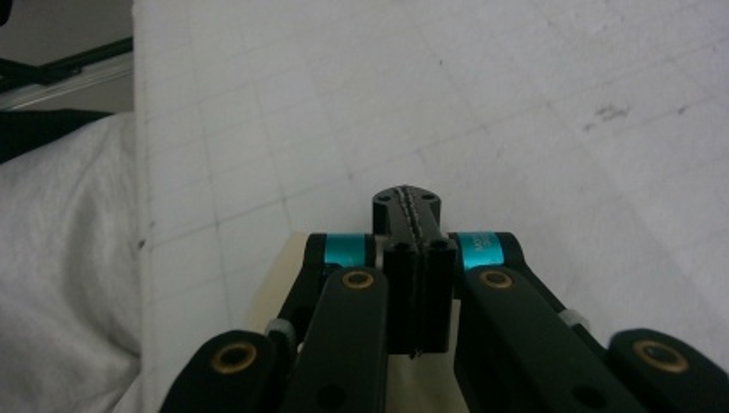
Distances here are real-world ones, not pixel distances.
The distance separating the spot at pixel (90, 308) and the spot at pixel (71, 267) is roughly 0.9 inches.
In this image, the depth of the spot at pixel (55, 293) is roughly 7.2 inches.
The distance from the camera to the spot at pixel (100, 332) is 7.5 inches.
